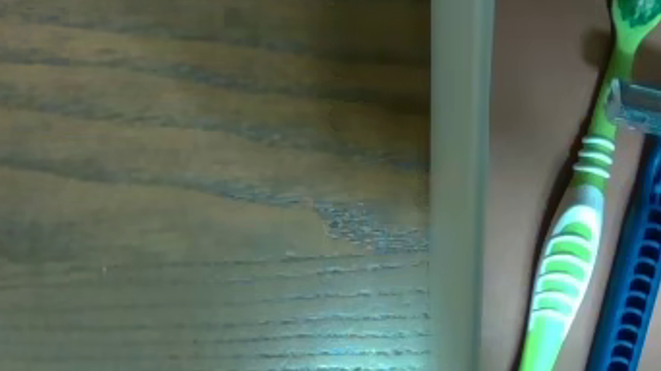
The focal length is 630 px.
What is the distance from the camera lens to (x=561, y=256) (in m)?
0.143

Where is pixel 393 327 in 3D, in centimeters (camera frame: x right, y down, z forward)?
(1.6, 3.7, 16.2)

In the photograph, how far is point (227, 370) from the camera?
167 millimetres

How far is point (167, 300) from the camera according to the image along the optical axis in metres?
0.166

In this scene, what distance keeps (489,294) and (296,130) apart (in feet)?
0.205

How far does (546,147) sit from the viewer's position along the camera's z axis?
0.486ft

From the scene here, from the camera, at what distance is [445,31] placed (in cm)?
14.2

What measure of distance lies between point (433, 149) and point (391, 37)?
0.094ft

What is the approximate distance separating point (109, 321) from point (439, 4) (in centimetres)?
11.3

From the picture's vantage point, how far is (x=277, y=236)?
0.161m

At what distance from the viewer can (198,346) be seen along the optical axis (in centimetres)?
16.6

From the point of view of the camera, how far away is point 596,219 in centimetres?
14.0

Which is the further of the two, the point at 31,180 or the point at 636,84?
the point at 31,180

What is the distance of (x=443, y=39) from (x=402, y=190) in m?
0.038

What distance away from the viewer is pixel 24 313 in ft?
0.554

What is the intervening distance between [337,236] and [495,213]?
0.040 metres

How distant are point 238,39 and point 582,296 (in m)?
0.105

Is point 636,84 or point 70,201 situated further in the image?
point 70,201

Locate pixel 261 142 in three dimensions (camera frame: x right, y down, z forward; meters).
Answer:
(-0.016, -0.010, 0.159)

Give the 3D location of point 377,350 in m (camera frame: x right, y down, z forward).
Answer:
(0.013, 0.043, 0.163)
